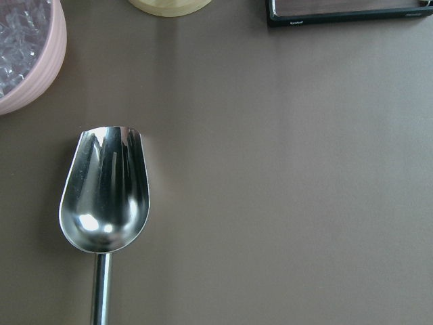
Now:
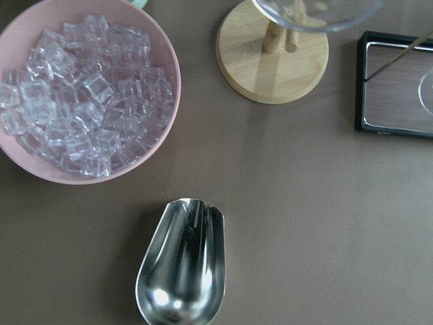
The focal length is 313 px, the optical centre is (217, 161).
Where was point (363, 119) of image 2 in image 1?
[272, 12]
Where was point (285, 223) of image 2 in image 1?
[211, 134]
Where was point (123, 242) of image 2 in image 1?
[49, 182]
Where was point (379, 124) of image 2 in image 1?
[291, 15]
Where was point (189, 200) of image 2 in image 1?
[106, 128]
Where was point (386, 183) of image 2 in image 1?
[308, 75]
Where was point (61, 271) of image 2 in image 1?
out of view
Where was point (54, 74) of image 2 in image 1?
out of view
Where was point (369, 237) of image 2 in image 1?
[298, 133]
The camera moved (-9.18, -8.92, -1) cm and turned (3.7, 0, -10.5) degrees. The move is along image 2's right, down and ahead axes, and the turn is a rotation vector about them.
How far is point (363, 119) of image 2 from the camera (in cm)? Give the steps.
Match in image 1: (272, 12)
Lens distortion: small
Corrected for the turn = (272, 12) rotated by (-3.7, 0, 10.5) degrees = (294, 48)
Shift in y = 48 - 119 = -71 px
Pixels from centre = 48 - 161 = -113 px
Depth = (focal length × move down - pixels from centre × move ahead) / shift = (313 × (-8.92) - (-113) × (-1)) / (-71) = (-2791.96 - 113) / (-71) = -2904.96 / (-71) = 40.9 cm
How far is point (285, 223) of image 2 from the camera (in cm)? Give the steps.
Match in image 1: (211, 134)
Lens distortion: small
Corrected for the turn = (211, 134) rotated by (-3.7, 0, 10.5) degrees = (214, 154)
Shift in x = 214 - 285 = -71 px
Pixels from centre = 214 - 217 = -3 px
Depth = (focal length × move right - pixels from centre × move ahead) / shift = (313 × (-9.18) - (-3) × (-1)) / (-71) = (-2873.34 - 3) / (-71) = -2876.34 / (-71) = 40.5 cm
